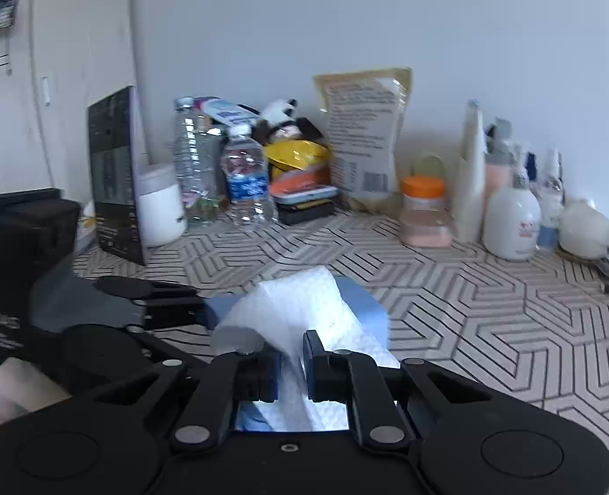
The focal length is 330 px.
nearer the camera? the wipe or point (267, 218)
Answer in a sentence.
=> Of point (267, 218) and the wipe, the one nearer the lens is the wipe.
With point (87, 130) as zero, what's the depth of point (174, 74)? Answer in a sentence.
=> Relative to point (87, 130), point (174, 74) is further back by 39.6 cm.
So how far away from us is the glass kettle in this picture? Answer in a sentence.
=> I don't see a glass kettle.
